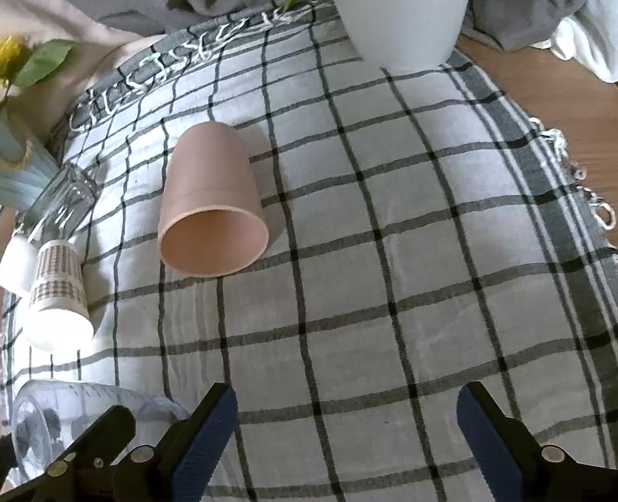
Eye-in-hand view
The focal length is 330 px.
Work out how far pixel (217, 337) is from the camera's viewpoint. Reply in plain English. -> That's 22.4cm.
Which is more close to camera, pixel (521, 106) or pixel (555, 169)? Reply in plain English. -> pixel (555, 169)
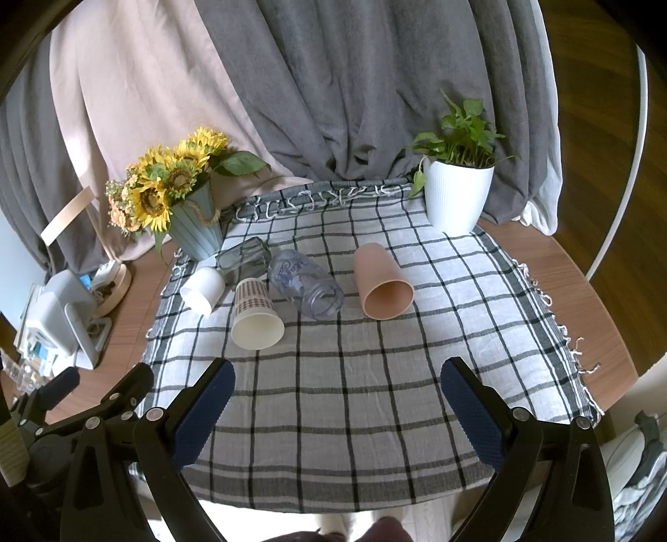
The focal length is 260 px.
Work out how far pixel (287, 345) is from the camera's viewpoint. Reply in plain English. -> That's 35.7cm.
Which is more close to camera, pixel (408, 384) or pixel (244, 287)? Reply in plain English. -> pixel (408, 384)
